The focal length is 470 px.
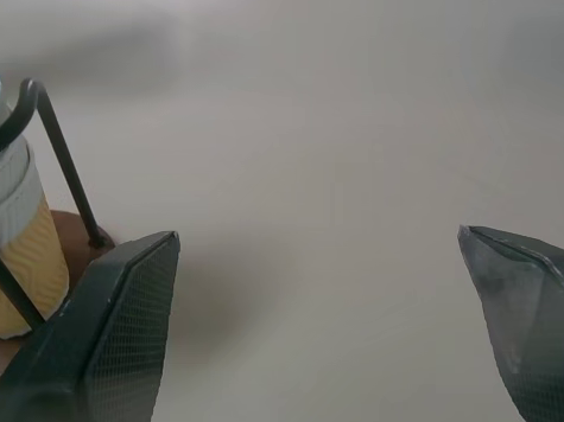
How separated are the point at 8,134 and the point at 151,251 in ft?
0.336

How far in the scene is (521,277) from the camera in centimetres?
7.9

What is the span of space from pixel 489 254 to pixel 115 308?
0.067 m

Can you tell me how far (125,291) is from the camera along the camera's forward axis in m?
0.070

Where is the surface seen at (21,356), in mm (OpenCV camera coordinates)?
(-34, 19, 60)

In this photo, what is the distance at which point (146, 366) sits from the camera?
77 millimetres

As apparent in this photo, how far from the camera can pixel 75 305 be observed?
2.62 inches

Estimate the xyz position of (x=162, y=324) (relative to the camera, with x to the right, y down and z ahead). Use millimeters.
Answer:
(-22, 21, 87)

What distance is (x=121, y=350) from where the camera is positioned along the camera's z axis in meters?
0.067

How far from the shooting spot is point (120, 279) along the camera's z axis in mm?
72

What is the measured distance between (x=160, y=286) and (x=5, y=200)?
12.3 cm

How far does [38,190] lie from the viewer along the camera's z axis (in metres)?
0.198

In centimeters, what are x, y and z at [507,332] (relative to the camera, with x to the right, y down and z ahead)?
(4.0, 2.2, 8.3)

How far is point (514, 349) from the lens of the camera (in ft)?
0.267

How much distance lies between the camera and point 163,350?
87 mm
